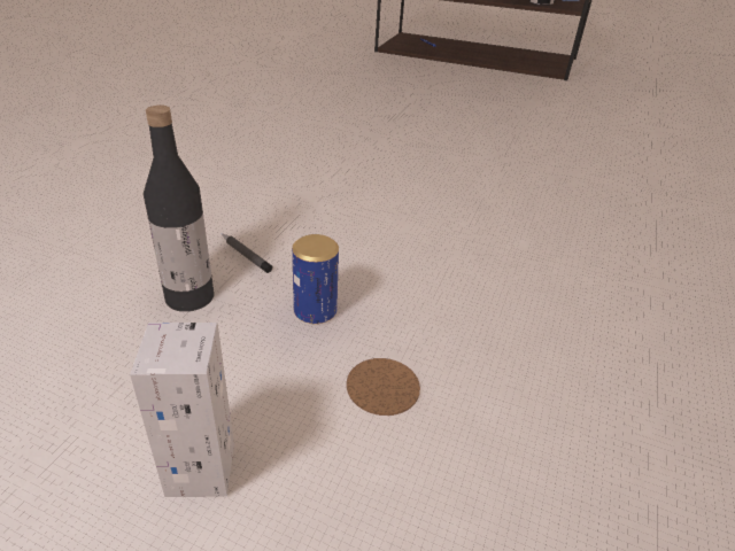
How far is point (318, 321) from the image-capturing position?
830 millimetres

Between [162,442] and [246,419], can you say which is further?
[246,419]

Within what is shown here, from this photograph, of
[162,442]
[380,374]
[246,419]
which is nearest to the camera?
[162,442]

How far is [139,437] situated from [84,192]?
0.653 m

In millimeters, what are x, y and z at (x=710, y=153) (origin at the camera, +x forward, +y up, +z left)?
(1413, 295, -822)

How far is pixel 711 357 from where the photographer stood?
0.834 meters

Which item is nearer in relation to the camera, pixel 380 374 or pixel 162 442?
pixel 162 442

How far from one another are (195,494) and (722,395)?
2.237 ft

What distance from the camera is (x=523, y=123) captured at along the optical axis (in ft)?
4.964

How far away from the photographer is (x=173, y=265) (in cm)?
78.9

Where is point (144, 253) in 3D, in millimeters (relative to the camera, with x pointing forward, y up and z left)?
(956, 39, 387)

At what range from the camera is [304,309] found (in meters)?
0.818

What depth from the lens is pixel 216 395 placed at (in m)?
0.539

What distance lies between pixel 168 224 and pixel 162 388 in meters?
0.315

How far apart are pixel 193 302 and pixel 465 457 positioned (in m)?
0.446

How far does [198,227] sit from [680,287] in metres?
0.780

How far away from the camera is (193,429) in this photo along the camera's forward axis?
1.754 ft

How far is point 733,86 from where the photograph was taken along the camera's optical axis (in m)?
1.835

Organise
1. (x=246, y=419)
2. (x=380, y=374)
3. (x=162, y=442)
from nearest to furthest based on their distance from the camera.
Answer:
(x=162, y=442), (x=246, y=419), (x=380, y=374)

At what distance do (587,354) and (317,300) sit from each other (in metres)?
0.391

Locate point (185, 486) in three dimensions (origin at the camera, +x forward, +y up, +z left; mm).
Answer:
(589, -224, 194)

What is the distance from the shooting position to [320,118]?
147.6 centimetres
